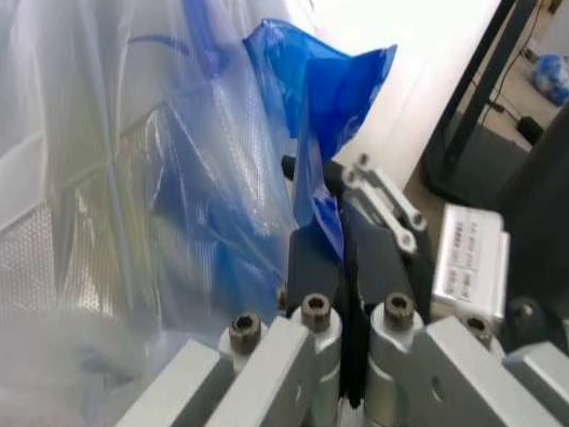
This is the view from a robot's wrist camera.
- how far is it the surface at <344, 76> to the surface at <482, 403>
I need it in cm. Answer in a sentence.
- Going straight from the surface at <344, 76> to the surface at <482, 403> covers 10.0 cm.
- How much greater is the camera distance to the surface at <538, 203> than to the surface at <482, 403> (cm)? Answer in a sentence.
- In this image, the surface at <538, 203> is behind the surface at <482, 403> by roughly 54.7 cm.
- Does the surface at <344, 76> appear closer to the camera than the surface at <267, 392> in this picture?
- no
- Which object lies further away from the lens, the surface at <256, 332> or the surface at <338, 213>? Answer in a sentence.
- Comparing the surface at <338, 213> and the surface at <256, 332>, the more distant object is the surface at <338, 213>.
- Is the gap between the camera and the surface at <401, 293> smaller than 4 cm?
- no
- Measure how far the surface at <401, 293> and the surface at <338, 213> are from each other. I need it in cm. Answer in a sentence.
- The real-world distance between the surface at <401, 293> and the surface at <338, 213> is approximately 3.7 cm.
